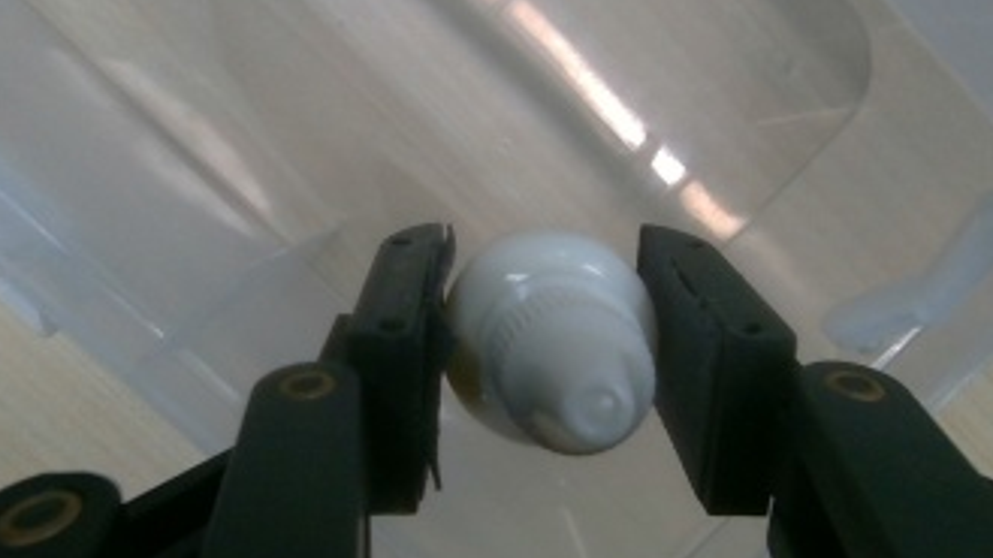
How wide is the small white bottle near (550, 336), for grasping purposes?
I'd put it at 2.6 cm.
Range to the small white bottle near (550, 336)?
That's 7.6 cm.
